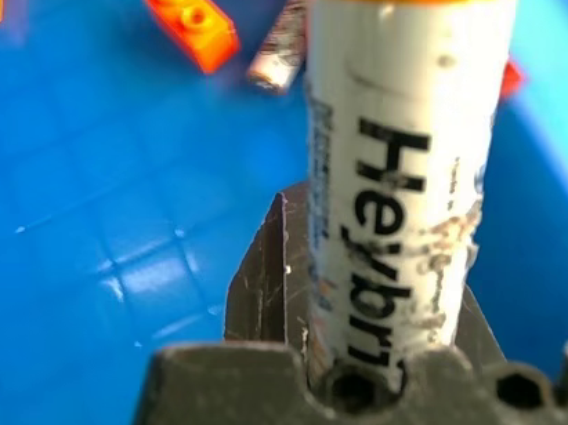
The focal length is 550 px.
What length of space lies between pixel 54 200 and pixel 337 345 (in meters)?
0.14

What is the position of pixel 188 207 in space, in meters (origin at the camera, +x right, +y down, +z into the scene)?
(-0.031, -0.002, 0.180)

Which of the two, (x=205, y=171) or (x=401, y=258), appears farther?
(x=205, y=171)

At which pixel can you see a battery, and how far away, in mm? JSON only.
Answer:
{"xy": [398, 152], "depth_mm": 59}

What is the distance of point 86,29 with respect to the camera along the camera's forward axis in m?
0.20

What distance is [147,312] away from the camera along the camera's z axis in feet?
0.56

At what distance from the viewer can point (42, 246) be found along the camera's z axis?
0.590ft

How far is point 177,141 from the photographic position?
0.612 ft

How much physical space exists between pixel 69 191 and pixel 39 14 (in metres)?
0.07

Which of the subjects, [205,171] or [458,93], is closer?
[458,93]

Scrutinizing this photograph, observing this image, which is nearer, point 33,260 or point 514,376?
point 514,376

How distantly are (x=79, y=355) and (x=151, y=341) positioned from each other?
0.074ft

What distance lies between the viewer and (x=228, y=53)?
0.643 feet

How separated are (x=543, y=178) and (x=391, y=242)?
0.401 ft

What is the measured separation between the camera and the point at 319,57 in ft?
0.20

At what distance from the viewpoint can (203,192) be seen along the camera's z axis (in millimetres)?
181

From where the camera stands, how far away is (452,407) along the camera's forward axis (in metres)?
0.05

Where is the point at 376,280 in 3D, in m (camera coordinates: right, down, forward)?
(0.011, 0.008, 0.067)
